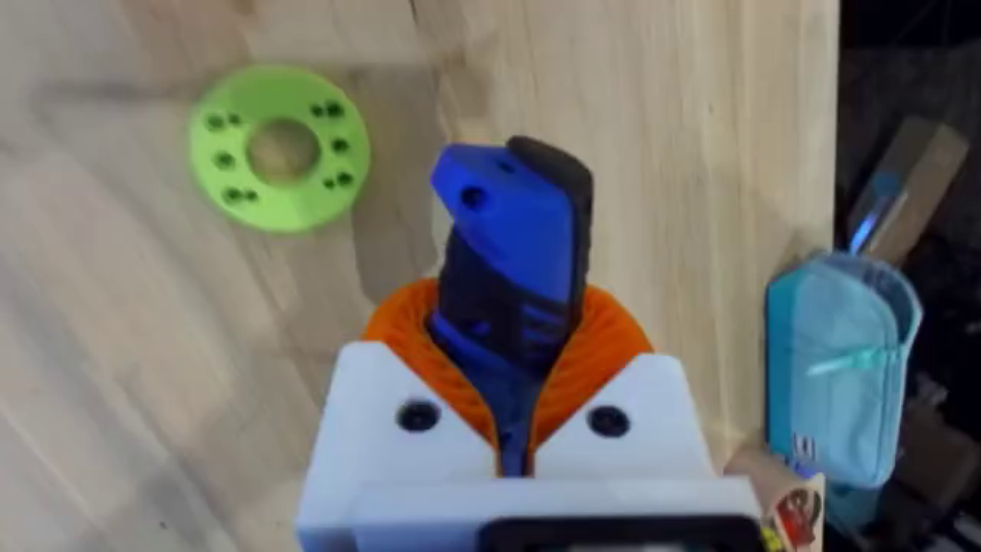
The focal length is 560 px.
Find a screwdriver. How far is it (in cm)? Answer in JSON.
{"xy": [514, 284], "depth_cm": 16.2}
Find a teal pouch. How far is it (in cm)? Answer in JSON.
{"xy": [842, 368], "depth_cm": 45.1}
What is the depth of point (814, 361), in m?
0.46
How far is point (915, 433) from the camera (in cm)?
193.2
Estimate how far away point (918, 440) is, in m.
1.93
